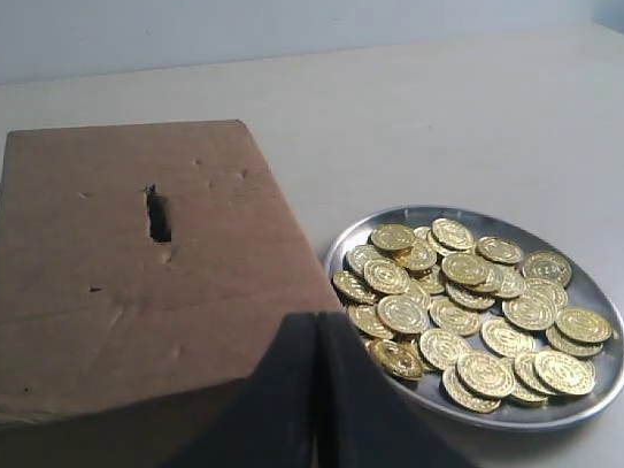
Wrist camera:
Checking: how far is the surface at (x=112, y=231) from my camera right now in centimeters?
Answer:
25.7 centimetres
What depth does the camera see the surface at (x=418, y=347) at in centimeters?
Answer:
35.9 centimetres
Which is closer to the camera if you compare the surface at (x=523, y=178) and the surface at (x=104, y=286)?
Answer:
the surface at (x=104, y=286)
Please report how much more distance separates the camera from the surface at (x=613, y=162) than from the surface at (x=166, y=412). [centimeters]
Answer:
39.6 centimetres
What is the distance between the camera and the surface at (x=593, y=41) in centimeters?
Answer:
92.3 centimetres
